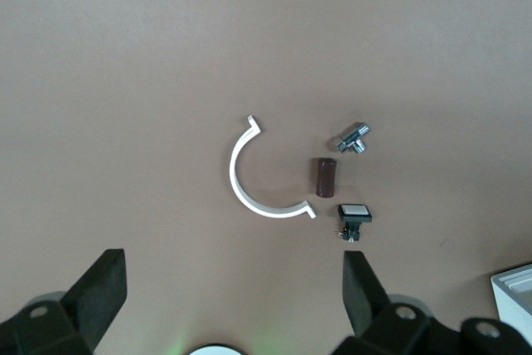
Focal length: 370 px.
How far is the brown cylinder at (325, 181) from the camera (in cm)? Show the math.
Actual size: about 6.6 cm
Endpoints: (324, 197), (327, 157)
Size in the image = sqrt((327 - 324)^2 + (197 - 157)^2) = 40 px
Depth = focal length * actual size / size in the image = 370 * 6.6 / 40 = 61.0 cm
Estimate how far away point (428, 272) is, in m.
0.667
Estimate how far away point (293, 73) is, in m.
0.586
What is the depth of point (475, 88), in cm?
59.4
